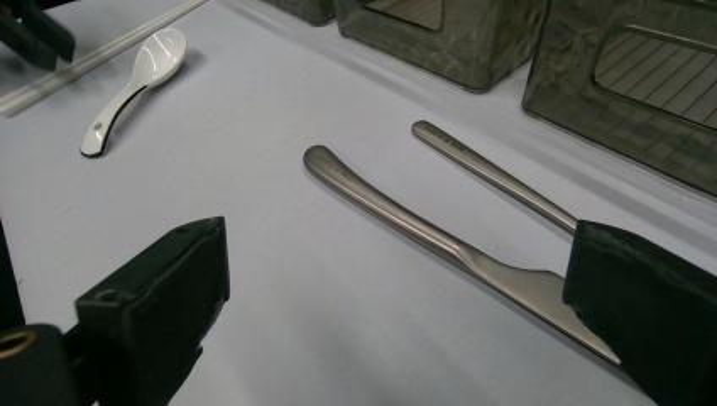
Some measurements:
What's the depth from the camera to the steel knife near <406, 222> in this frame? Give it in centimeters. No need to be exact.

18

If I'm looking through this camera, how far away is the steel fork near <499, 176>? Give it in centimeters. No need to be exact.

19

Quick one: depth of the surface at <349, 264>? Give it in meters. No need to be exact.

0.17

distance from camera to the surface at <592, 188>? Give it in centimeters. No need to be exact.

18

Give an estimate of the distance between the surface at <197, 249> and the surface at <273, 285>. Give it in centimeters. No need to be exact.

10

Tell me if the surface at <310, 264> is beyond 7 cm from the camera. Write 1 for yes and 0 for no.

1

